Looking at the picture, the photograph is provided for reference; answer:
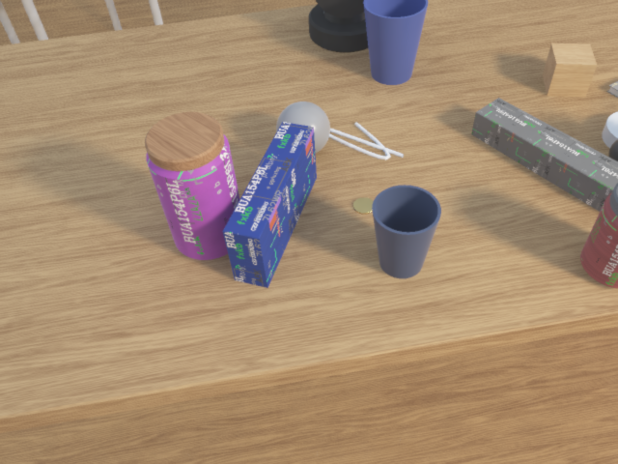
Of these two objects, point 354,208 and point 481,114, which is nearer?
point 354,208

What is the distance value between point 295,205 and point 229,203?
0.288 ft

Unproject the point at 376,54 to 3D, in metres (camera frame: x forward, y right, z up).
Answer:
(0.815, 0.093, 0.246)

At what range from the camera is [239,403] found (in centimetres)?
127.9

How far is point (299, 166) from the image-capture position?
2.113ft

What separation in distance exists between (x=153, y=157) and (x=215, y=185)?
0.064 meters

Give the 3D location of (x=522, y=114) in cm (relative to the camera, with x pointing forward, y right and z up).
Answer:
(72.8, 26.5, 14.5)

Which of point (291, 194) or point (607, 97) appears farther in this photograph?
point (607, 97)

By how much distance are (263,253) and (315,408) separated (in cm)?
77.3

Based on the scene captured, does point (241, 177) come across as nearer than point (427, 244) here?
No

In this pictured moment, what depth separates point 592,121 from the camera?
770mm

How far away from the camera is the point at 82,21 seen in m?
2.432

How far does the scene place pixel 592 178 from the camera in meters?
0.649

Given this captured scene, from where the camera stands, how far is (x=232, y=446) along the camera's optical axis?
1218 millimetres

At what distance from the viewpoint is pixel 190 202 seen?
1.885 ft

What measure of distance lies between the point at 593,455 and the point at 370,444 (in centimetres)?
44.0

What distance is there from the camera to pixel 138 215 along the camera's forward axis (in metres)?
0.701
